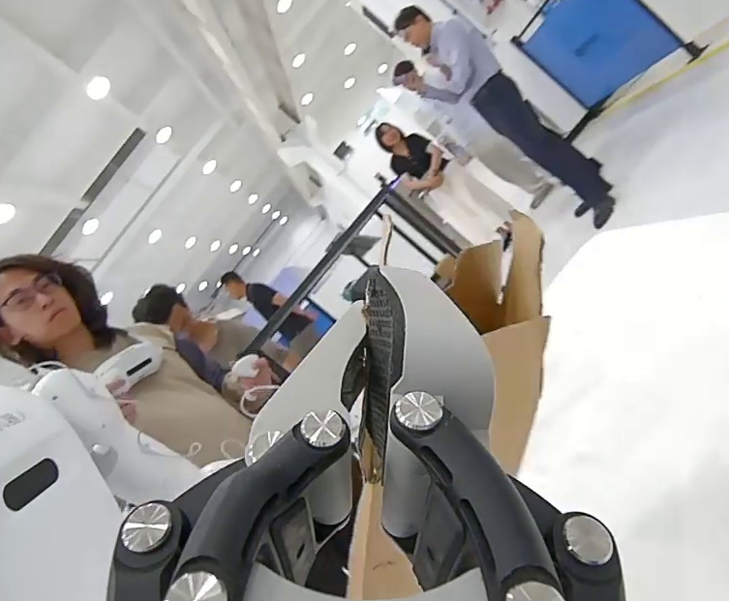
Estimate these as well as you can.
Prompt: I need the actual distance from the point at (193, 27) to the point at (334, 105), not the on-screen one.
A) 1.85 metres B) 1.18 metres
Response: A

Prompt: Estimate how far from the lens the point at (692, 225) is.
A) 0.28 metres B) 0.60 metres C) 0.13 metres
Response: B

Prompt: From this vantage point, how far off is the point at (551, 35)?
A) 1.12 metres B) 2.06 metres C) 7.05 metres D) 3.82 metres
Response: D

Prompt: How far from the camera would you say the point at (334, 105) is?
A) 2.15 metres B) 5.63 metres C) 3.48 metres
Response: B

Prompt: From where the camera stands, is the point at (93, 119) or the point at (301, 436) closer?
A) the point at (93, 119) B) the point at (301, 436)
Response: B

